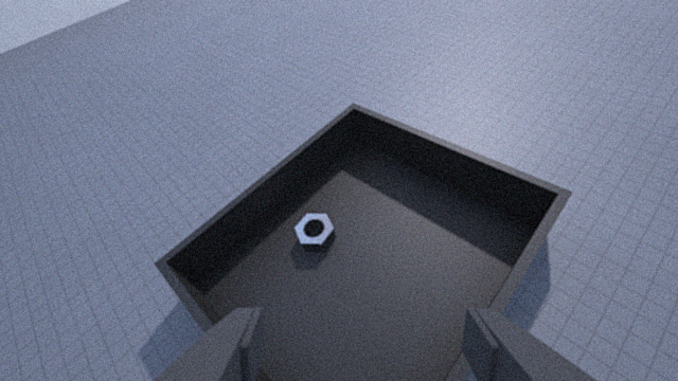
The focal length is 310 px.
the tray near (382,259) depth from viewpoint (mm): 215
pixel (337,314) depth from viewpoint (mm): 196
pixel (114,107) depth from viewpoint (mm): 420
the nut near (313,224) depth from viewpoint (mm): 235
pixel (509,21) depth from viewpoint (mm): 402
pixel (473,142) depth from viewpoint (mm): 277
